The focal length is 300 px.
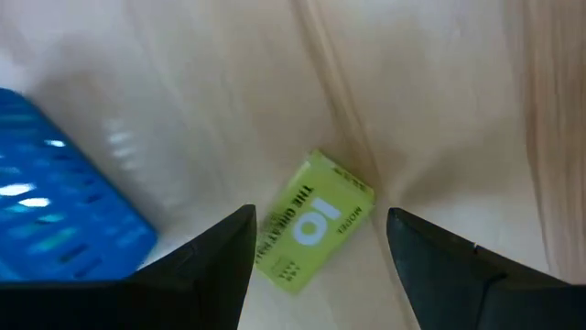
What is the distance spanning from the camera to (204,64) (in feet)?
0.473

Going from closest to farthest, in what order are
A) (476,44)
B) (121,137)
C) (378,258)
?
(476,44) < (378,258) < (121,137)

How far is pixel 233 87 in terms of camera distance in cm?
14.4

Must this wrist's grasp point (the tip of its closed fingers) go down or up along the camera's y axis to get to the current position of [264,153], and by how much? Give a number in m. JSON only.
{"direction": "up", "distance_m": 0.027}

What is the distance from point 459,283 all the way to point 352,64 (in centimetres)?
9.6

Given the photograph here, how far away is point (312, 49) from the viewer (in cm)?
13.2

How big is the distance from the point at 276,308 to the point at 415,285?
106 mm

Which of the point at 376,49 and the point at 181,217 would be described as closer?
the point at 376,49

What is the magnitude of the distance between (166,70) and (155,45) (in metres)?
0.013

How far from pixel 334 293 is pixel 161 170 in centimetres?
11.6

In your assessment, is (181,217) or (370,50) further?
(181,217)

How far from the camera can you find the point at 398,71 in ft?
0.414

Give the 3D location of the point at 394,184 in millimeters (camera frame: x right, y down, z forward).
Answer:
(46, 7, 138)

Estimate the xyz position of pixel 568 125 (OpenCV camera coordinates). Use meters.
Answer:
(0.109, -0.017, 0.117)

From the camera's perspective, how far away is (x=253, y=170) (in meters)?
0.151

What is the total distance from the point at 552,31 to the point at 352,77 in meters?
0.076

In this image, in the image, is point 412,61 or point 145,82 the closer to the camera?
point 412,61

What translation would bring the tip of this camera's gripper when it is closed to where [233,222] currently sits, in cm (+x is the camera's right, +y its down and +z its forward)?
(-2.9, -0.3, -1.9)

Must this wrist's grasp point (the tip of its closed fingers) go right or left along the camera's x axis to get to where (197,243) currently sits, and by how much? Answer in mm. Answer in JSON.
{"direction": "left", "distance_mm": 35}

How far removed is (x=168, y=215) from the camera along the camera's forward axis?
17.0 centimetres

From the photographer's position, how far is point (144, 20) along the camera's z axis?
146 mm

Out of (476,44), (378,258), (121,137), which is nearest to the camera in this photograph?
(476,44)

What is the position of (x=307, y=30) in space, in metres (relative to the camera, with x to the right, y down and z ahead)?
(0.005, -0.061, 0.130)

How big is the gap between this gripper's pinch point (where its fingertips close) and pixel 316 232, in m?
0.010

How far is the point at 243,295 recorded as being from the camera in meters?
0.091

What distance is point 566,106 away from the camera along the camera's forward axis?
0.116 m
